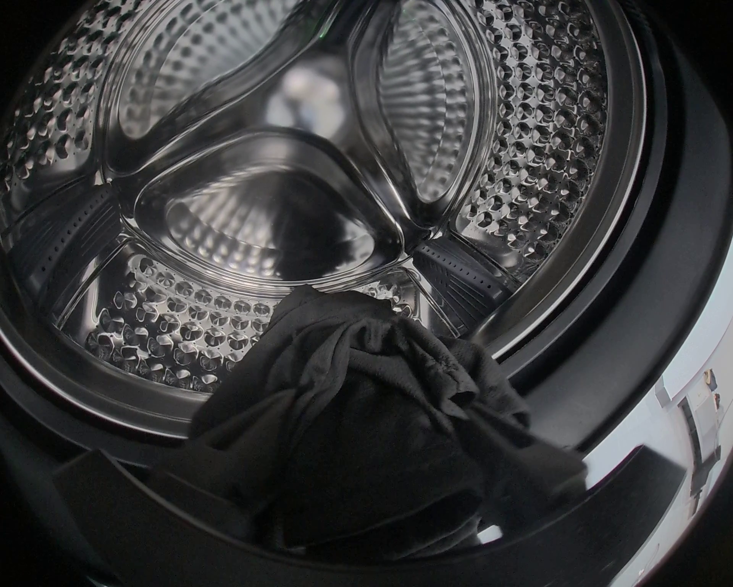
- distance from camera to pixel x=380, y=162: 21.4 cm
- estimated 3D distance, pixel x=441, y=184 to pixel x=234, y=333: 36.5 cm
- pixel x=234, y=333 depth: 21.4 cm
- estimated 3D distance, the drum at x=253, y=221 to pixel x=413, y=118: 24.4 cm
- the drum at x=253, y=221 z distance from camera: 22.8 cm
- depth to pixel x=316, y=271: 30.9 cm
